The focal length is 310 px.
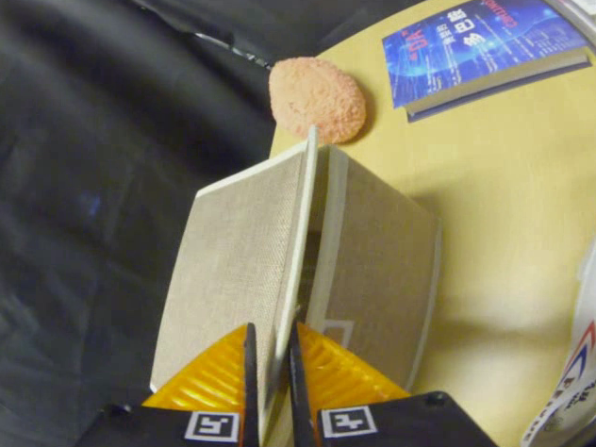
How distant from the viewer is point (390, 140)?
36.9 centimetres

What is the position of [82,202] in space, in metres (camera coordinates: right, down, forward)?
(-0.409, -0.042, 0.486)

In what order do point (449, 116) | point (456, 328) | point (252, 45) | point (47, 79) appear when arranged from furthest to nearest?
point (252, 45) → point (47, 79) → point (449, 116) → point (456, 328)

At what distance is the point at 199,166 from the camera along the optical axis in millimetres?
645

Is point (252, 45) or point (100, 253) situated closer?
point (100, 253)

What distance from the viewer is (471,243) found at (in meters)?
0.26

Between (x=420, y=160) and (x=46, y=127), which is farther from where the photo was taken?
(x=46, y=127)

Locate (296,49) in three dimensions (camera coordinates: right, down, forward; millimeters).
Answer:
(7, -501, 665)

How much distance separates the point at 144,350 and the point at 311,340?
0.58m

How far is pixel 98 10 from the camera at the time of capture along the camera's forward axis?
0.43 m

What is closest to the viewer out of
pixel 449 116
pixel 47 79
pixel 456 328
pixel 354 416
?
pixel 354 416

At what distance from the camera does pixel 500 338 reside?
0.20 metres

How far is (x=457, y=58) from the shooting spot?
10.66 inches

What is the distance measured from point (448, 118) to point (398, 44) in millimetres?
159

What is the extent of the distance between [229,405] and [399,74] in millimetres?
409

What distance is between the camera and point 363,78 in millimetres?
447

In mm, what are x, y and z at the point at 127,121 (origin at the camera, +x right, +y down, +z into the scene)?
(-352, -244, 541)

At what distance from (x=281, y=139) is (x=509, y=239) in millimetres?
461

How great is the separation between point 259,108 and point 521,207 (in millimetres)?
667

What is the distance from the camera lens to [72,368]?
16.98 inches

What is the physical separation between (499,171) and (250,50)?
69.7 centimetres

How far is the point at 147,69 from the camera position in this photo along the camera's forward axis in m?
0.56

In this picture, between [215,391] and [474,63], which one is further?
[474,63]
